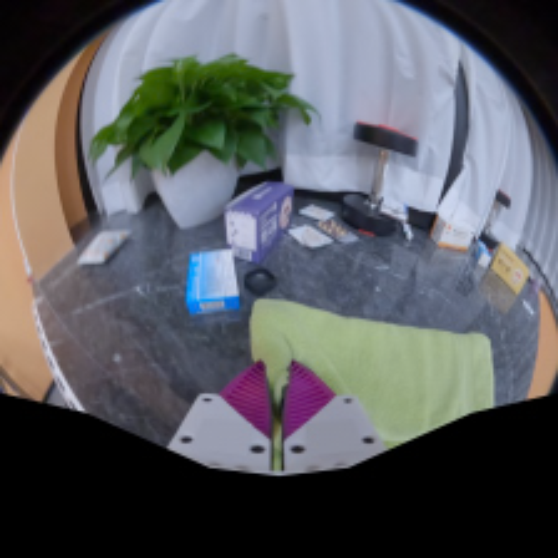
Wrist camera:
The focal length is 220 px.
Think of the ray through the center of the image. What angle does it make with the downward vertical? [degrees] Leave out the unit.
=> 48
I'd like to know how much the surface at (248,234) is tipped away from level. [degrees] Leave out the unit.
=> 89
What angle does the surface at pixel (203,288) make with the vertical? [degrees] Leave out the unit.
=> 89
